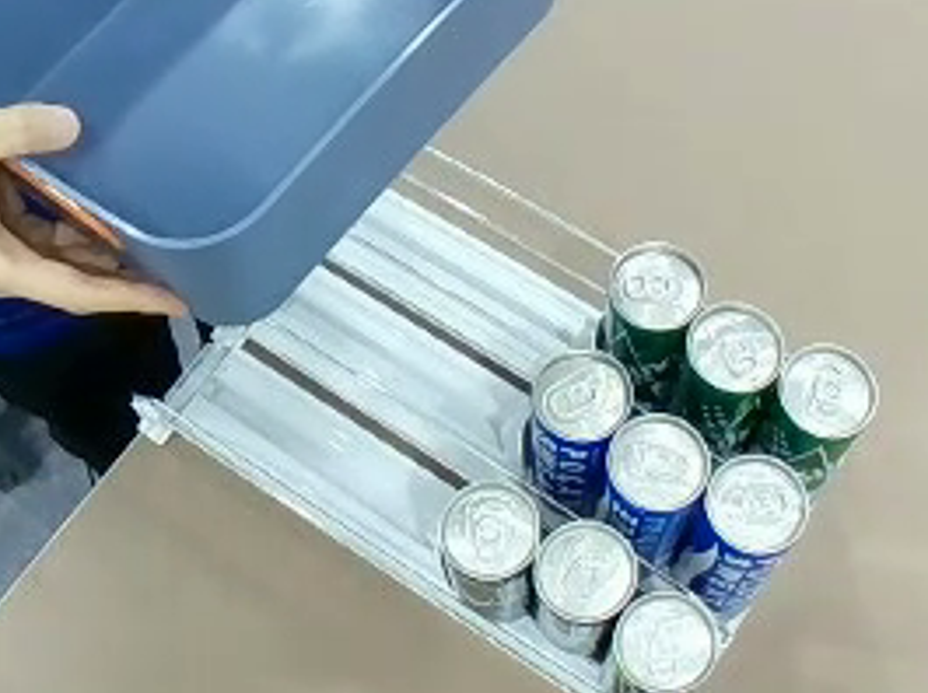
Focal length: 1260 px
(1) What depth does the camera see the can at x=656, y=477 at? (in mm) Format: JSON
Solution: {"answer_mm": 609}
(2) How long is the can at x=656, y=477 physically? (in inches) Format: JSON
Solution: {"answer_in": 3}
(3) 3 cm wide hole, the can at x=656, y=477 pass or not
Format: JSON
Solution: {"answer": false}
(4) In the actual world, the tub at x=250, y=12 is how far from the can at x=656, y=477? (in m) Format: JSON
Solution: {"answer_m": 0.31}
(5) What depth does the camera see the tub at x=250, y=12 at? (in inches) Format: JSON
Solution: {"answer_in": 25}
